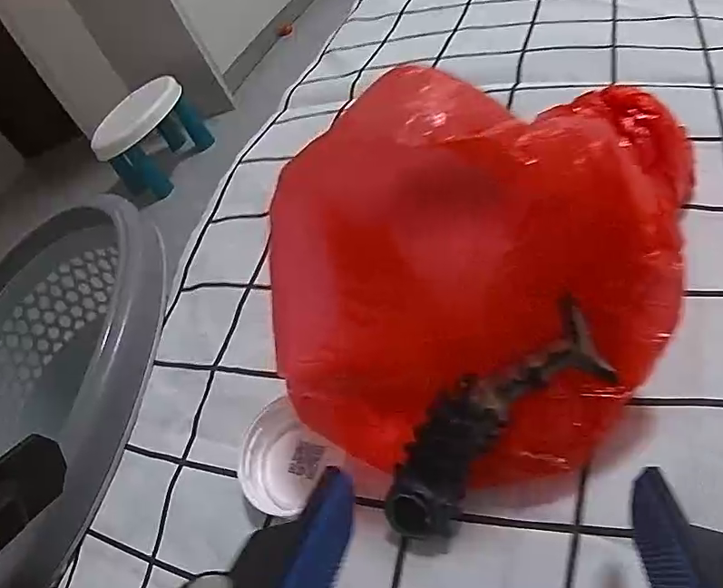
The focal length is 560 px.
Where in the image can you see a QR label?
(308,461)

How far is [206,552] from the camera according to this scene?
0.553 ft

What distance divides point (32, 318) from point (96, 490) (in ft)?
0.81

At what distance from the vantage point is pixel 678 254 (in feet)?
0.39

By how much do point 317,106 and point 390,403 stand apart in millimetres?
212

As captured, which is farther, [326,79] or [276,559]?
[326,79]

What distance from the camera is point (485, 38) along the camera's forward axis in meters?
0.29

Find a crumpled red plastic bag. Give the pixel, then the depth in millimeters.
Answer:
(476, 269), 121 millimeters

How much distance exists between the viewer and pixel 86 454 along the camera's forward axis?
0.653 feet

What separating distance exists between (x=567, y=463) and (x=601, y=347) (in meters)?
0.03

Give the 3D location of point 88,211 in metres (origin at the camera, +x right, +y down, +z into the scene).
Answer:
(-0.176, -0.054, 0.323)

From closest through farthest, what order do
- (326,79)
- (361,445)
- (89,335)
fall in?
(361,445) < (326,79) < (89,335)

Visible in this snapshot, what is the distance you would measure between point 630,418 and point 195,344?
170mm

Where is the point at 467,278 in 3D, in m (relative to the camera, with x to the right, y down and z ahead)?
(0.023, -0.004, 0.122)

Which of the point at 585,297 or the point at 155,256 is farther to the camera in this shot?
the point at 155,256

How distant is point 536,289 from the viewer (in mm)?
126

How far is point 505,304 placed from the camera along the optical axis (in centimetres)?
12.7

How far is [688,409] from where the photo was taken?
0.13 m

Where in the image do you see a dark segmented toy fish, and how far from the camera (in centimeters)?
(487,422), 13.5 centimeters

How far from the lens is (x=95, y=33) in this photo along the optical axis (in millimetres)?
1310

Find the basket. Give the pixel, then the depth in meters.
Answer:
(124,314), 0.232 meters
